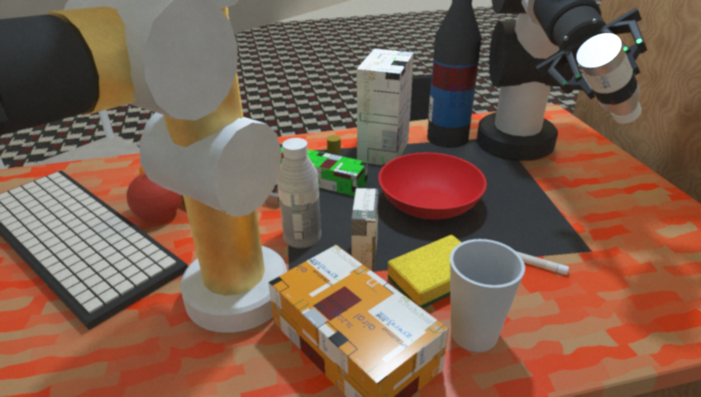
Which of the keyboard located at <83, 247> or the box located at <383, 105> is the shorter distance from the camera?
the keyboard
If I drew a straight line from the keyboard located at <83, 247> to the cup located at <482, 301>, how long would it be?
504 millimetres
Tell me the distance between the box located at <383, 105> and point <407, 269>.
303 millimetres
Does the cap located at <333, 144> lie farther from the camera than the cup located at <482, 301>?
yes
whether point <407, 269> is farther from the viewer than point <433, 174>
no
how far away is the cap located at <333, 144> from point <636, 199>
485 millimetres
